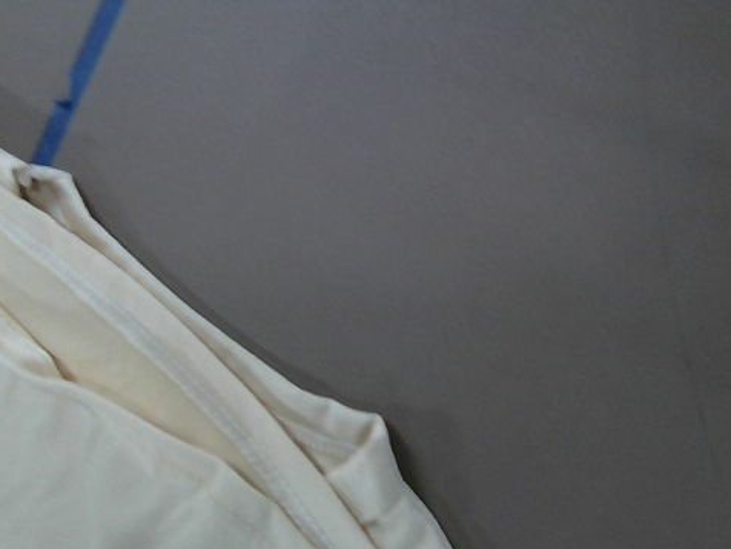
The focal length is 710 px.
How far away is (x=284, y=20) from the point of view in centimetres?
23.3

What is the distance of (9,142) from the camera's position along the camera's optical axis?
0.914 feet

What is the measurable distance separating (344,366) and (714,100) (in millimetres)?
127

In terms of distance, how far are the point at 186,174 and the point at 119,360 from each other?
2.74 inches

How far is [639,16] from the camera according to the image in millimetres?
192

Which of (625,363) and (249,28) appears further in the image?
(249,28)

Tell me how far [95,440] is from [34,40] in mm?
155

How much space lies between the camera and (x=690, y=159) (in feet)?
0.61

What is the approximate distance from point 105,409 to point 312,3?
0.15m

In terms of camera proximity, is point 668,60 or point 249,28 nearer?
point 668,60

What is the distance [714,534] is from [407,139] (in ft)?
0.45

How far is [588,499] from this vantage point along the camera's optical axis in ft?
0.64

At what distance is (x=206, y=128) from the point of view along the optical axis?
0.800 ft

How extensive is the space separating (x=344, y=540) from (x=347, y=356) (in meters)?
0.06

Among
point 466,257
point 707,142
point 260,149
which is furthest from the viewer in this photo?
point 260,149

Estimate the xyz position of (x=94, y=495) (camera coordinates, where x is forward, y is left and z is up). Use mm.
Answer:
(250, 97, -79)

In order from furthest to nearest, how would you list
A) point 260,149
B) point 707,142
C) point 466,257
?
point 260,149 → point 466,257 → point 707,142

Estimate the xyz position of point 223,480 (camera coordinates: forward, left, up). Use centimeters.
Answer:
(22.8, 4.6, -6.7)

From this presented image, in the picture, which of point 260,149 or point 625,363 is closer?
point 625,363

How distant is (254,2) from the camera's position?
23.8cm

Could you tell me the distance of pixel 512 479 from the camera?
202 millimetres

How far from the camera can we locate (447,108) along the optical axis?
0.694ft

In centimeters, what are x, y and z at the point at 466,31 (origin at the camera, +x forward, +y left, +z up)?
(21.0, -2.9, 7.1)
